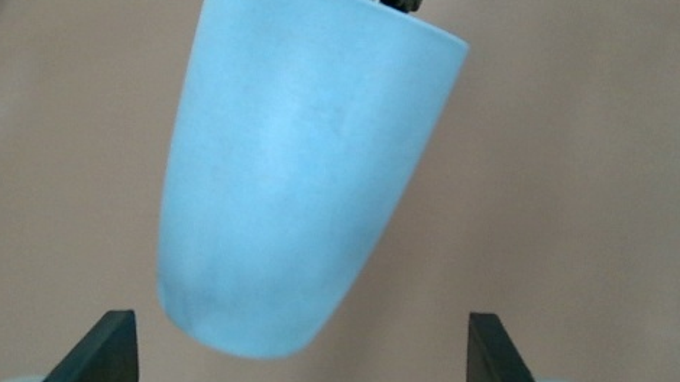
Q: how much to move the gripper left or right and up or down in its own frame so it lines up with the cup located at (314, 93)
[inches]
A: right by 0.1 / up by 2.9
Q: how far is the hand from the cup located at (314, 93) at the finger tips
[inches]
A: 3.4
